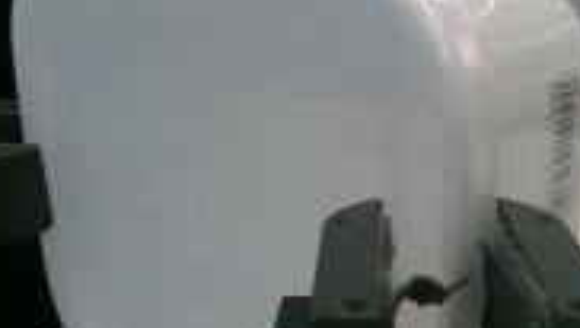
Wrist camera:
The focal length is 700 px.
How far is pixel (39, 62) located from pixel (549, 84)? (Unit: cm) Return JSON. -> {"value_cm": 12.9}
Length of the straight line joining pixel (7, 199) and pixel (173, 68)? (Unit: cm) Return JSON. -> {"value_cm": 6.0}
Is pixel (52, 55) farther from the camera than pixel (578, 269), or is it the other way around? Return JSON. -> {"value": "pixel (52, 55)"}
Find the depth of pixel (7, 199). (Unit: cm) Return JSON. -> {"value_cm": 18.6}
Depth to pixel (173, 68), please. (Unit: cm) Return JSON. -> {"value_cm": 16.1}
